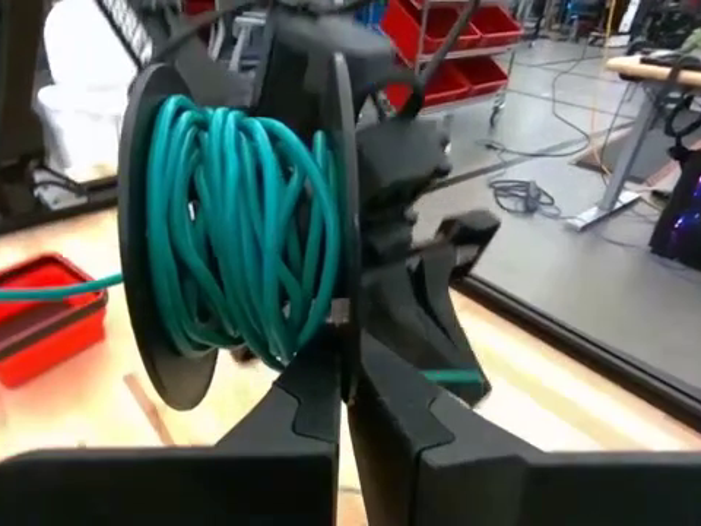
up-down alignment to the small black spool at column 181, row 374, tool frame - down: 0.7 cm
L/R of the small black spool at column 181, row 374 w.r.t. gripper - left
